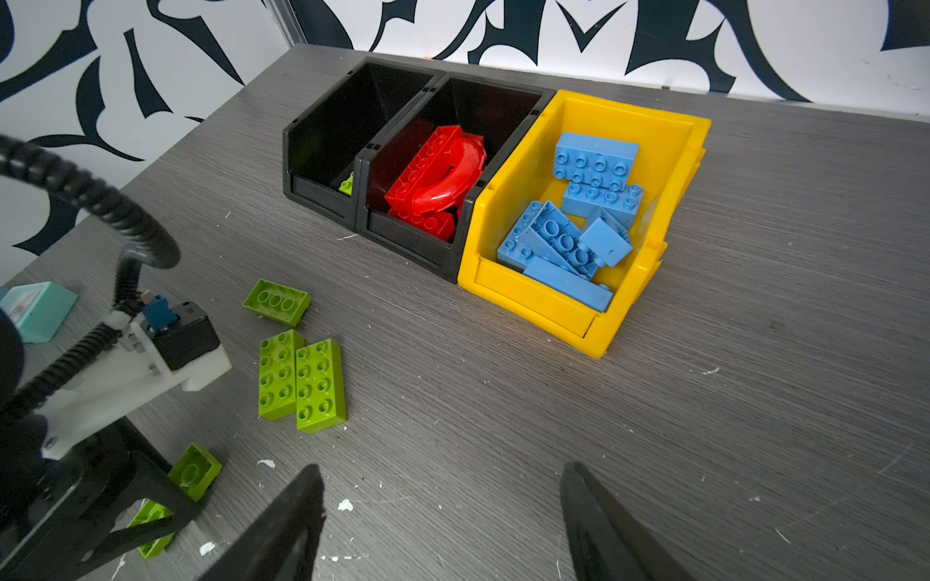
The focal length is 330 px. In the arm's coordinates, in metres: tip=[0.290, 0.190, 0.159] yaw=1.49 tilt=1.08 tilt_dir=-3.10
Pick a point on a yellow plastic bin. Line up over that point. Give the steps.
Yellow plastic bin: pixel (670, 136)
Spot straight below the gripper: (490, 508)
Gap right in the image ≈ 0.166 m
Gap up in the image ≈ 0.226 m
Image right, in the arm's axes = (cos(yaw), sin(yaw)) = (cos(1.49), sin(1.49)) = (0.081, 0.997)
Image up, in the arm's axes = (-sin(yaw), cos(yaw)) = (-0.997, 0.081)
Move = gap right × image right + gap up × image up = 0.166 × (0.081, 0.997) + 0.226 × (-0.997, 0.081) = (-0.212, 0.184) m
Goal = tip + move = (0.290, 0.190) + (-0.212, 0.184) = (0.078, 0.374) m
Length of the move = √((-0.212)² + 0.184²) = 0.281 m
Lined up before moving (within 0.02 m)? 0.281 ≥ 0.02, so no
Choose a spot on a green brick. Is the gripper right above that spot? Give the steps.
Green brick: pixel (321, 394)
Spot straight below the gripper: (490, 508)
Gap right in the image ≈ -0.123 m
Gap up in the image ≈ 0.072 m
Image right, in the arm's axes = (cos(yaw), sin(yaw)) = (cos(1.49), sin(1.49)) = (0.081, 0.997)
Image up, in the arm's axes = (-sin(yaw), cos(yaw)) = (-0.997, 0.081)
Move = gap right × image right + gap up × image up = -0.123 × (0.081, 0.997) + 0.072 × (-0.997, 0.081) = (-0.082, -0.117) m
Goal = tip + move = (0.290, 0.190) + (-0.082, -0.117) = (0.208, 0.073) m
Length of the move = √((-0.082)² + (-0.117)²) = 0.143 m
Lined up (within 0.02 m)? 0.143 ≥ 0.02, so no
